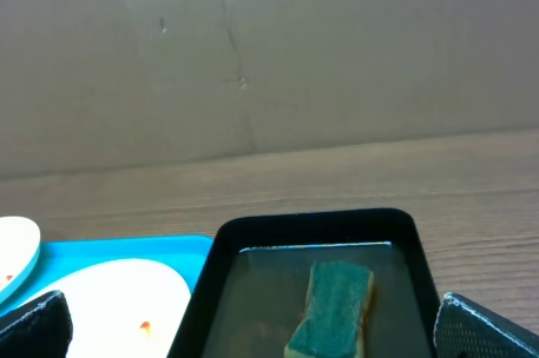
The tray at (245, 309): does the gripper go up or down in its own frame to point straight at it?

down

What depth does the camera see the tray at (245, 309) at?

33.6cm

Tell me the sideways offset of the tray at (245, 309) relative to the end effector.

0.6cm left

